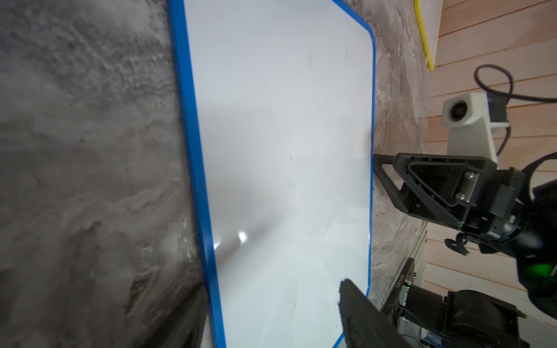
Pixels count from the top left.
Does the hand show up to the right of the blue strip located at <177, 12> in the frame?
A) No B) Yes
B

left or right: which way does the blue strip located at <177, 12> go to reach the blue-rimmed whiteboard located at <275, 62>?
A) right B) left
A

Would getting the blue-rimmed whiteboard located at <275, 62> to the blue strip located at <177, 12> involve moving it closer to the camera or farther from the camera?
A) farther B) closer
B

